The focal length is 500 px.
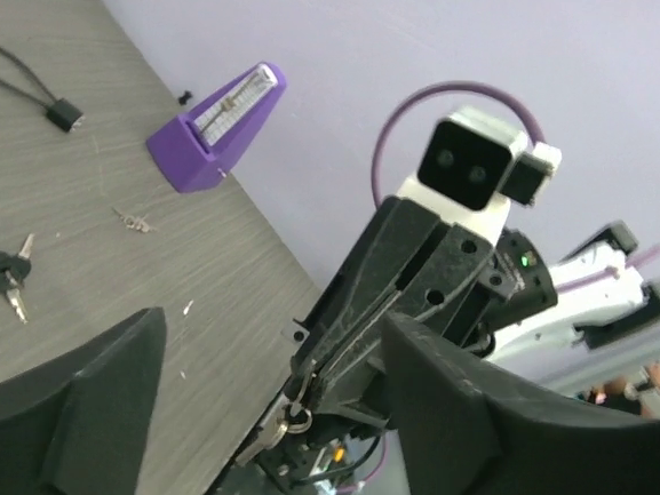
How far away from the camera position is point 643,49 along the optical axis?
26.36 inches

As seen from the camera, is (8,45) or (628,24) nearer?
(8,45)

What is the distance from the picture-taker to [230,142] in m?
0.67

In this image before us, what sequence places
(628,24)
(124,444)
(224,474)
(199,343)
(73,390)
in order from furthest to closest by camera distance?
(628,24)
(199,343)
(224,474)
(124,444)
(73,390)

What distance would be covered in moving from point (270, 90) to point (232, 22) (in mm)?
240

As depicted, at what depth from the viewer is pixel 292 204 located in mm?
857

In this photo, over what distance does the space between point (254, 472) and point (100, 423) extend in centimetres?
47.1

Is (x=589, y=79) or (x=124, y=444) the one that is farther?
(x=589, y=79)

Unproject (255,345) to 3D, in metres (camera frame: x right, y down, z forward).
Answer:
(-0.097, 0.127, 0.627)

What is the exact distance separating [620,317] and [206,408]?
0.41 meters

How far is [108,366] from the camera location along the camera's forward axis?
3.70 inches

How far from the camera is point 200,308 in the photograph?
0.59m

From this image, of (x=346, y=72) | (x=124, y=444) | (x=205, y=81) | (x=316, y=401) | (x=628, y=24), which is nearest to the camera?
(x=124, y=444)

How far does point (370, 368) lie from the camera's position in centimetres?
20.6

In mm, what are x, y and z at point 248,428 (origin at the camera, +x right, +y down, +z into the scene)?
(-92, 203, 541)

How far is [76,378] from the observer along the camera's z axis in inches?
3.28

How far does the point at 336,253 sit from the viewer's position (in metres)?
0.86

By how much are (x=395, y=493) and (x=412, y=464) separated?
2.096ft

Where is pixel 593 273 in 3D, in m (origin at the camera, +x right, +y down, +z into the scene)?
(0.225, 0.023, 0.448)

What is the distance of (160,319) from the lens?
0.14 metres

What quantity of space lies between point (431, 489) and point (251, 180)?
0.78 m

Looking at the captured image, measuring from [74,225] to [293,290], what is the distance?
35.5 centimetres

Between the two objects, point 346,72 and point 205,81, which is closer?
point 346,72
